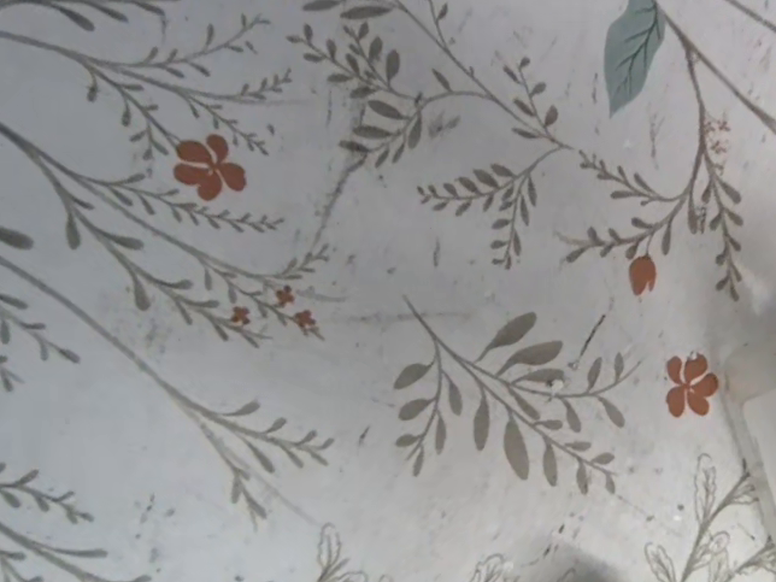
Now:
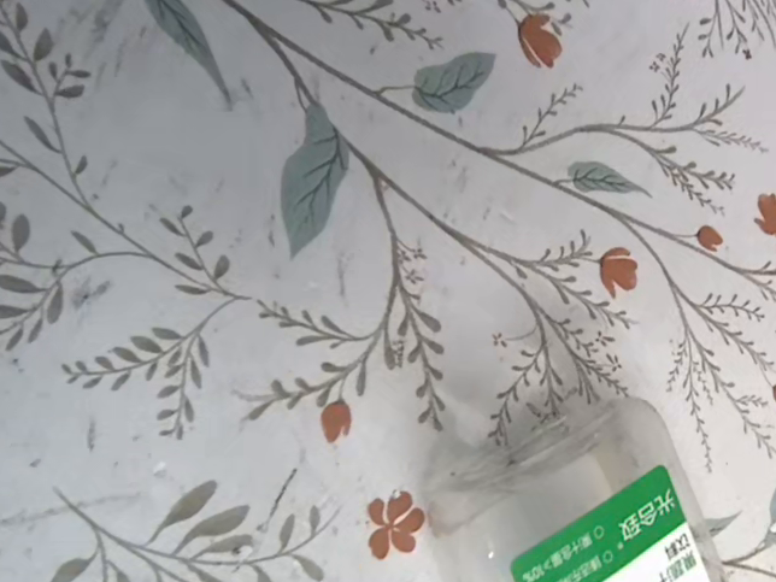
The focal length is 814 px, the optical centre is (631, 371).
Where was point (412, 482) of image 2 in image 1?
[707, 347]
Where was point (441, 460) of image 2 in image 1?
[735, 330]
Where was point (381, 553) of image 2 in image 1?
[676, 411]
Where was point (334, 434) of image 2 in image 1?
[640, 287]
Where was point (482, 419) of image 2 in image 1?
[775, 297]
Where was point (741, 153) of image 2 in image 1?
out of view
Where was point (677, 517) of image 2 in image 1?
out of view
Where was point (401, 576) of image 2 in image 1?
[694, 437]
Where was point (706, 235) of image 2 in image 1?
out of view
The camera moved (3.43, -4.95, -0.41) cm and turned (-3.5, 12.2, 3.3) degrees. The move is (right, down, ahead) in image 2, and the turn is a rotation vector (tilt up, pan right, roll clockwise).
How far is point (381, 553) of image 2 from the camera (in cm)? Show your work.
Match in image 1: (676, 411)
Lens distortion: small, but non-square pixels can throw off triangulation
Depth: about 22.4 cm
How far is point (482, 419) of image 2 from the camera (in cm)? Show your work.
Match in image 1: (775, 297)
Lens distortion: small
Corrected for the turn = (775, 297) rotated by (3.5, -12.2, -3.3) degrees = (595, 245)
Parallax in y = 245 - 419 = -174 px
Pixels from centre = 245 - 371 = -126 px
Depth = (focal length * move down - pixels from centre * move ahead) / parallax = (814 * (-4.95) - (-126) * (-0.41)) / (-174) = (-4029.3 - 51.66) / (-174) = -4080.96 / (-174) = 23.5 cm
